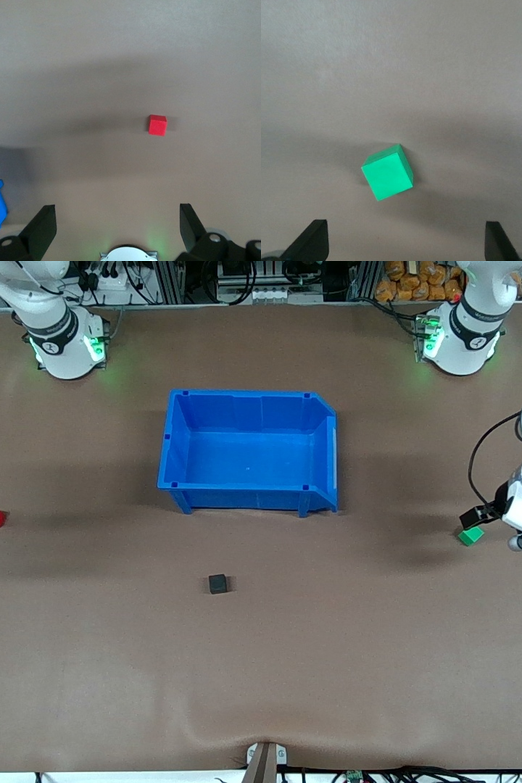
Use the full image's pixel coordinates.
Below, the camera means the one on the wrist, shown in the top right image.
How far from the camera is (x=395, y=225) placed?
0.888 feet

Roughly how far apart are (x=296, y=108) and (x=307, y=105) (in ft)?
0.039

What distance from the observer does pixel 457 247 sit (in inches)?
10.46

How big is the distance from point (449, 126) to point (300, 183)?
0.159 m

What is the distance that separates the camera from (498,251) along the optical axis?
116 mm

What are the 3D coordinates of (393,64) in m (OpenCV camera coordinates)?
(0.002, -0.060, 0.248)

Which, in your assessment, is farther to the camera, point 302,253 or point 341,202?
point 341,202

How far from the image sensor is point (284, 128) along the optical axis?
10.64 inches

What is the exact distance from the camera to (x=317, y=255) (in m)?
0.141

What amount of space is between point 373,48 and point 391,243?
0.192m

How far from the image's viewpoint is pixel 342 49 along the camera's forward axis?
251mm

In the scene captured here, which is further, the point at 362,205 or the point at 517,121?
the point at 362,205

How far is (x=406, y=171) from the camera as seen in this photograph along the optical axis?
223 millimetres

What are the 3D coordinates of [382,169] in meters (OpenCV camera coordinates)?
(-0.006, 0.032, 0.220)

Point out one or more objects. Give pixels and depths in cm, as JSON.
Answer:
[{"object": "green cube", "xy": [388, 172], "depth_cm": 22.0}]

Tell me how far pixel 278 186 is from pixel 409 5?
0.212m

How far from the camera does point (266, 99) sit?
26.5cm

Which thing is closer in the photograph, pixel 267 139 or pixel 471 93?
pixel 471 93
